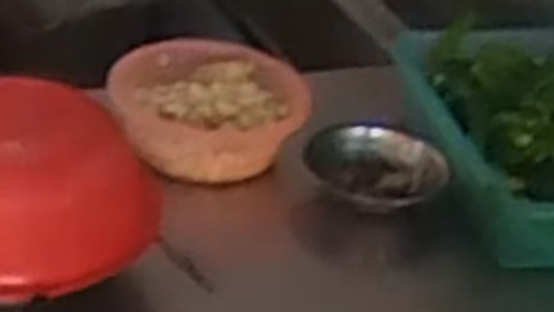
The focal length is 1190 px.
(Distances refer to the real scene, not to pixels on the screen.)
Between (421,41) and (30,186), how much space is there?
0.465 meters

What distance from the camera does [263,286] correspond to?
3.524 feet

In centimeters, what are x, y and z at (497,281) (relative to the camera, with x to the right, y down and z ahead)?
(20.6, 11.7, 112.7)

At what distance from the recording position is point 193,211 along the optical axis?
114.6 centimetres

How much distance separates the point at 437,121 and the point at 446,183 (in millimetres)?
57

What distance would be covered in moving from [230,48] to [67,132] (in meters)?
0.247

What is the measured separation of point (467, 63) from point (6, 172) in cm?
51.7

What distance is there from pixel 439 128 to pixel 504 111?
0.226 feet

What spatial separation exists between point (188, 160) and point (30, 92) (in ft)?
0.572

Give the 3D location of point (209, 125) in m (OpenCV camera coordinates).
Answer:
(-0.065, -0.029, 1.142)

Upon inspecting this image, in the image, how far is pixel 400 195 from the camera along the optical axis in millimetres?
1113

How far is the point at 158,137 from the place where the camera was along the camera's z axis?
3.631 ft

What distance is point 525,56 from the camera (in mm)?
1265

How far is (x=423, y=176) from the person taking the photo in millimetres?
1120

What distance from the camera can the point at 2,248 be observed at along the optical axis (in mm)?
884

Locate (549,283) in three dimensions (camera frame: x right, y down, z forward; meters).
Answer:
(0.253, 0.118, 1.119)

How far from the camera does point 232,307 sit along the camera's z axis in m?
1.066

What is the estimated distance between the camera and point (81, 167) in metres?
0.971
